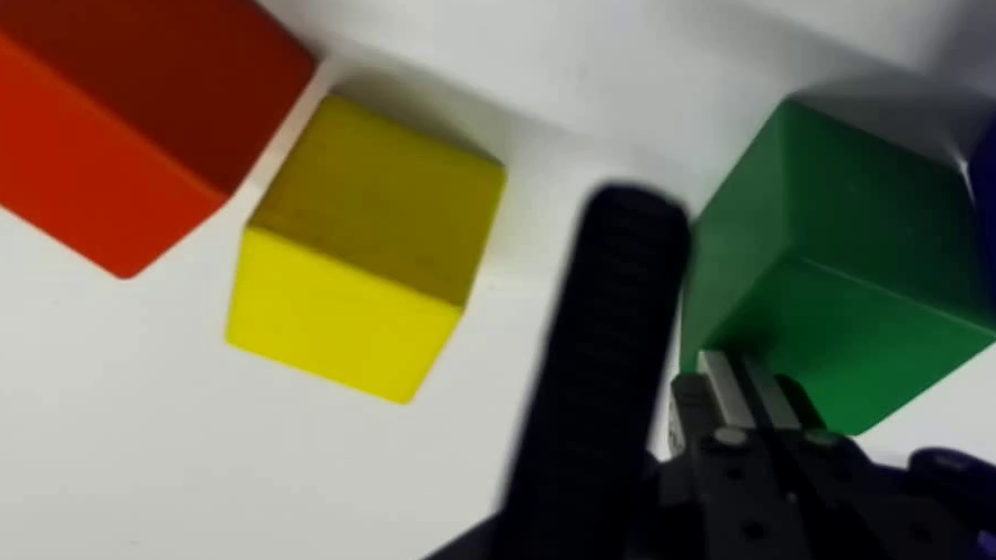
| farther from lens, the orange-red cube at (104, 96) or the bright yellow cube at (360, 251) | The bright yellow cube |
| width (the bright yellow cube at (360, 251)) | 49 millimetres |
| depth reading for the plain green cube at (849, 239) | 150 millimetres |
